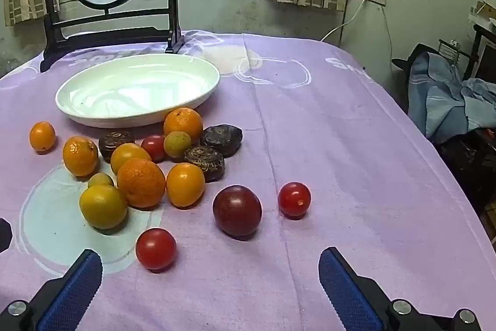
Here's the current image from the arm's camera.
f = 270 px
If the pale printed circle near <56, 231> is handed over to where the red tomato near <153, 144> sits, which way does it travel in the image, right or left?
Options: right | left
right
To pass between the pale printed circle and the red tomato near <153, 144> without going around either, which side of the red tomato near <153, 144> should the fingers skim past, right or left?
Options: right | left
left
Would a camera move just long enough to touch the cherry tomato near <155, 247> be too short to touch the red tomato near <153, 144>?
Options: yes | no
yes
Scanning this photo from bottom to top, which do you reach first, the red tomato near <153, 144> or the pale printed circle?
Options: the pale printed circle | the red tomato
the pale printed circle
